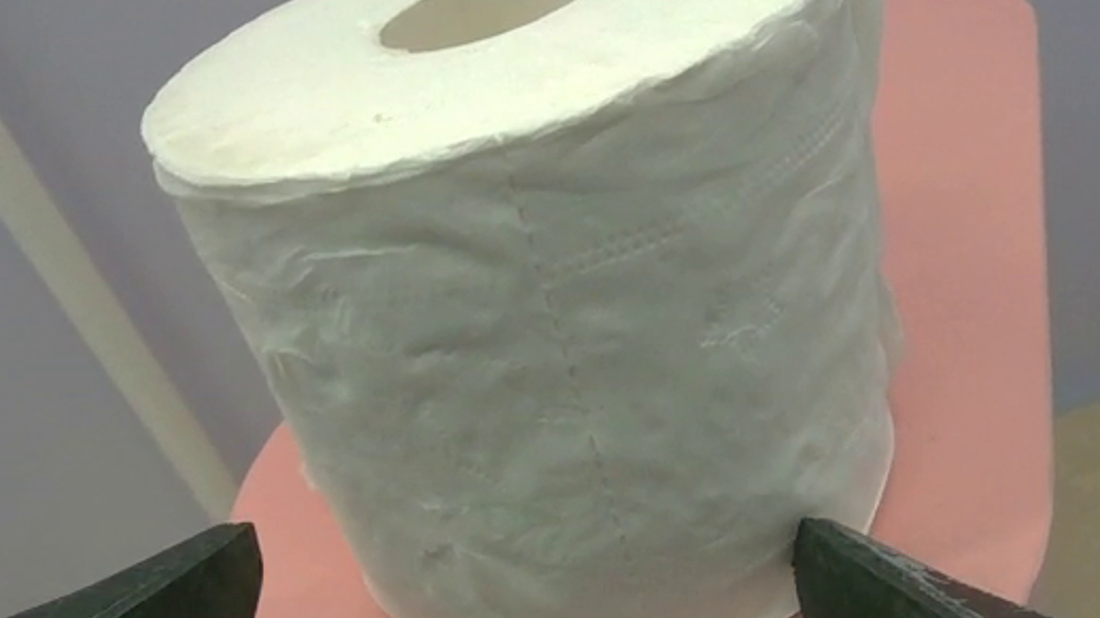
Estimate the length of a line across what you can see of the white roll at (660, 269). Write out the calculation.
Real size: about 8.8 cm
Opposite edges: (279, 400), (876, 196)
Size in pixels = sqrt((876 - 279)^2 + (400 - 196)^2) = 631 px
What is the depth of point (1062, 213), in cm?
57.1
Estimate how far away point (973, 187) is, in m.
0.246
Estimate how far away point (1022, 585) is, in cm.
15.0
